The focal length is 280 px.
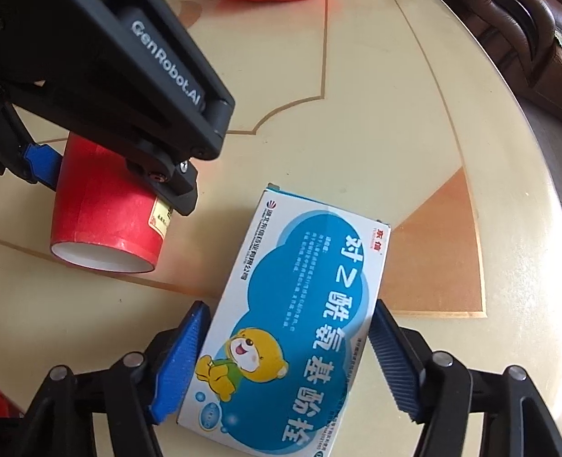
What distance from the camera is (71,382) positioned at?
5.8 centimetres

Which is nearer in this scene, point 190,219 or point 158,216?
point 158,216

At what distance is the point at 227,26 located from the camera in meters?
0.233

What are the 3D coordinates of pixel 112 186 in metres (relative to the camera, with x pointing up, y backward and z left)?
(0.016, -0.092, 0.065)

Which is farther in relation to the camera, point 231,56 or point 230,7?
point 230,7

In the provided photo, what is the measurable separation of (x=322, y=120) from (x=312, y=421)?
0.164 meters

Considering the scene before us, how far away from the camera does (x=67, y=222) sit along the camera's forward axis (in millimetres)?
86

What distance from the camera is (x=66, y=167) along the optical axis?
0.093 m

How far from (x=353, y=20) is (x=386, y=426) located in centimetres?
34.9

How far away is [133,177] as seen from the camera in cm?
9.7

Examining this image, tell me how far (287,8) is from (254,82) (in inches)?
6.36

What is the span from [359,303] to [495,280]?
0.311 feet

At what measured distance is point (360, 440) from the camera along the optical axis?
0.097 m

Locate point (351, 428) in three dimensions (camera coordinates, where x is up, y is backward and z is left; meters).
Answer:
(-0.091, -0.100, -0.031)

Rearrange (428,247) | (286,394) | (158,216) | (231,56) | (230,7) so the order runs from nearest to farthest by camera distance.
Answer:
(286,394), (158,216), (428,247), (231,56), (230,7)

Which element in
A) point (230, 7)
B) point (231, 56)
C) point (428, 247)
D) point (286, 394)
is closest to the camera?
point (286, 394)

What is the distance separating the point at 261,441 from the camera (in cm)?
7.9

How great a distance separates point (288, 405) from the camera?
0.085 metres

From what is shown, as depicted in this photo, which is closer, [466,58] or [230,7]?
[466,58]

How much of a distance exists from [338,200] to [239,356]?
3.62 inches

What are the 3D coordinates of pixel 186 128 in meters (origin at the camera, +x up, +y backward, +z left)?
(0.028, -0.070, 0.026)

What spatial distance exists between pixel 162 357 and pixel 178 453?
0.071 metres

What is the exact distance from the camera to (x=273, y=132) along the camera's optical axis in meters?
0.165
